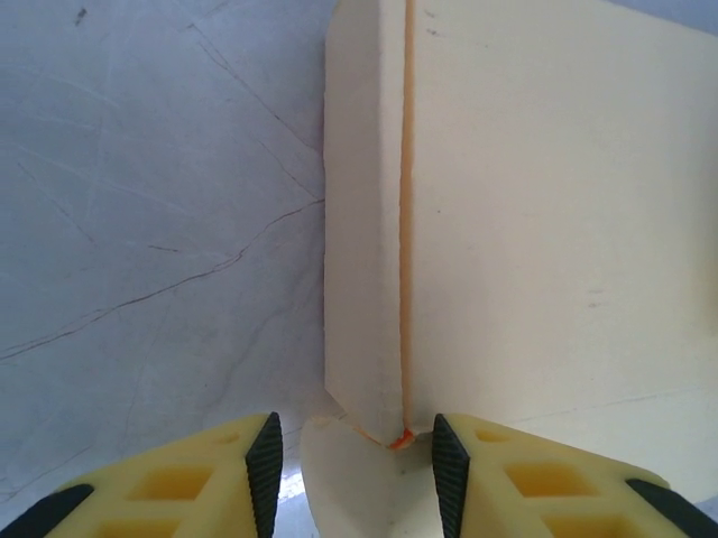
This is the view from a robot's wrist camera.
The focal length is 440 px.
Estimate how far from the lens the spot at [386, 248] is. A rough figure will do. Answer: Estimated at 9 cm.
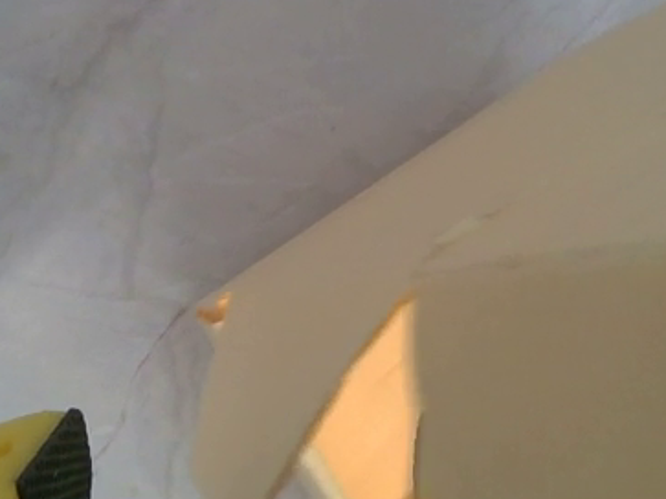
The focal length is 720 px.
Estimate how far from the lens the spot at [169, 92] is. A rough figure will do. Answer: Estimated at 23 cm.
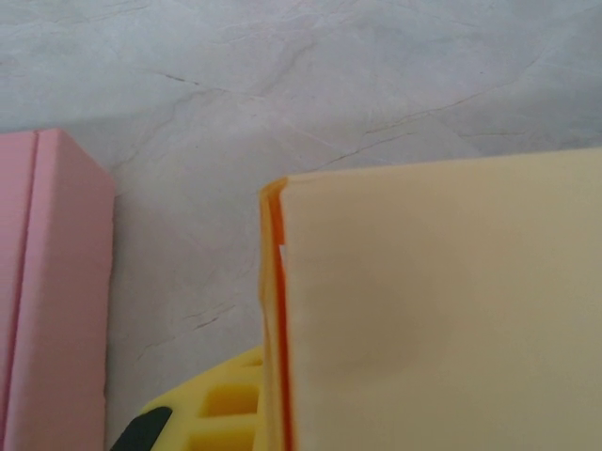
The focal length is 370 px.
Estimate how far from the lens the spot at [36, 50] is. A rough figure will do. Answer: Estimated at 18 cm.
